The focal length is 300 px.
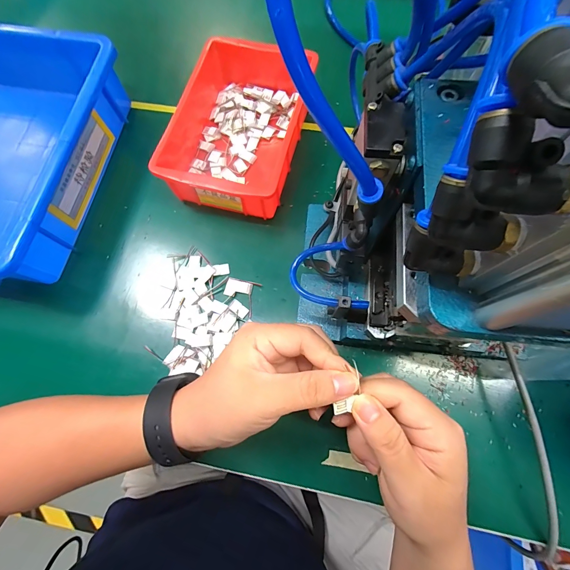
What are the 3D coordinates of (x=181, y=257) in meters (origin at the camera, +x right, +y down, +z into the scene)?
(-0.115, -0.031, 0.331)

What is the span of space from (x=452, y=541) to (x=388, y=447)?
0.08 m

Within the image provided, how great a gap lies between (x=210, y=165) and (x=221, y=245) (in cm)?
10.3

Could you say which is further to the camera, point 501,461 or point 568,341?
point 501,461

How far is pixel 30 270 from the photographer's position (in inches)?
11.14

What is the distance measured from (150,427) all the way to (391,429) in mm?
164

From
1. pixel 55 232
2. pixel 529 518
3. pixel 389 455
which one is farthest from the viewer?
pixel 55 232

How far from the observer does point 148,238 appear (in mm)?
344

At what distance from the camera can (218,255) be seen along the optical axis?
13.19 inches

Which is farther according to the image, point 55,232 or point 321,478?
point 55,232

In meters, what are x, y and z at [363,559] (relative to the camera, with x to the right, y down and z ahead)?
(0.103, 0.360, 0.394)

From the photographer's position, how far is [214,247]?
0.34m

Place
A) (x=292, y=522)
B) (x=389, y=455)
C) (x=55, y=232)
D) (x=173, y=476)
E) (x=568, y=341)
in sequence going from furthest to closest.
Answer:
(x=173, y=476), (x=292, y=522), (x=55, y=232), (x=389, y=455), (x=568, y=341)

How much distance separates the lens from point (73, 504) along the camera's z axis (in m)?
0.90

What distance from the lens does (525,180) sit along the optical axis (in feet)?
0.25

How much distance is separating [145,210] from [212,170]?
0.305ft

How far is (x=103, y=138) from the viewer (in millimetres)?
355

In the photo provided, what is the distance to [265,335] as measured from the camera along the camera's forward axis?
212mm

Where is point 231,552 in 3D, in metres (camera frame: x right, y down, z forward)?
(-0.054, 0.273, 0.306)

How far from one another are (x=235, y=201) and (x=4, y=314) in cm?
27.7

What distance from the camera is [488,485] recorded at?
0.26 meters

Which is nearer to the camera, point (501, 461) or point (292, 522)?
point (501, 461)

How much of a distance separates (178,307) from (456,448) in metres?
0.27
